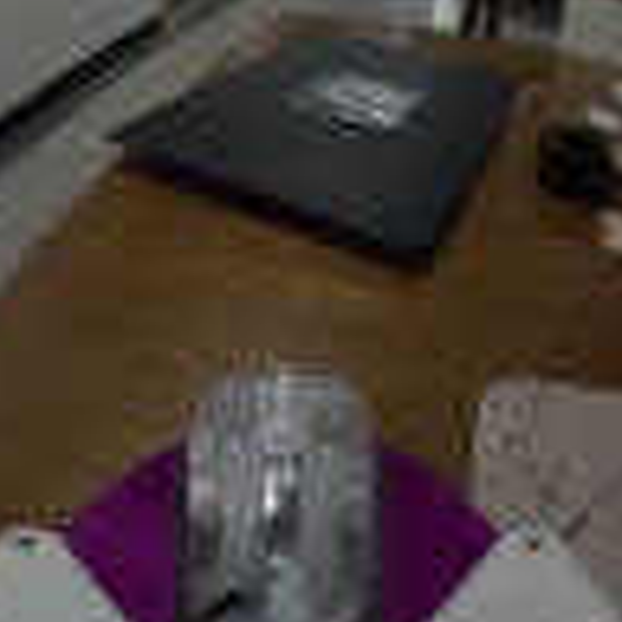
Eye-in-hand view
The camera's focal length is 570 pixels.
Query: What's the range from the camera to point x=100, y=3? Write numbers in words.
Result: Two hundred sixteen centimetres
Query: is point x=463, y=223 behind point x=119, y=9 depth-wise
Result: No
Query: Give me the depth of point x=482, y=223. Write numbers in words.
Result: Thirty-three centimetres
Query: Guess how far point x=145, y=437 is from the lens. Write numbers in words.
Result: Twenty-two centimetres
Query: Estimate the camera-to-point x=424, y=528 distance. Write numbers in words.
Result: Eleven centimetres
